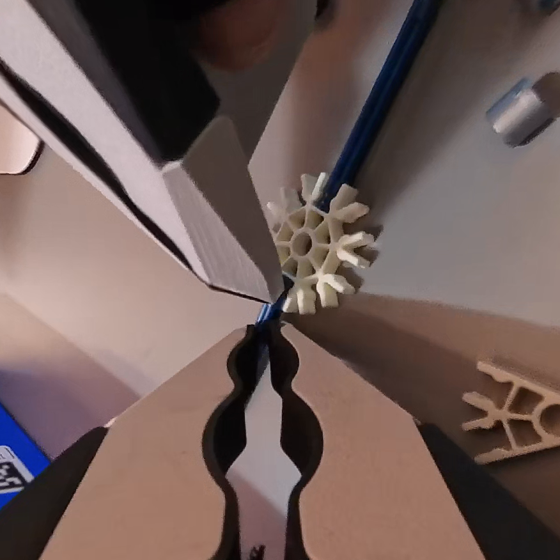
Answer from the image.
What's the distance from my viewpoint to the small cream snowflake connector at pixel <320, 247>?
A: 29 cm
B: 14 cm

B: 14 cm

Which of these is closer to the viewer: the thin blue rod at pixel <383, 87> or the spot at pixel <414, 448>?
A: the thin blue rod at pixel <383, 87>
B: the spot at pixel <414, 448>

B: the spot at pixel <414, 448>

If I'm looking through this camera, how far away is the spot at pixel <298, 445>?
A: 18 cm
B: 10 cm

B: 10 cm

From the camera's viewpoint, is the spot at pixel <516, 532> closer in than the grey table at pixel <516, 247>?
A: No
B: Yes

B: Yes

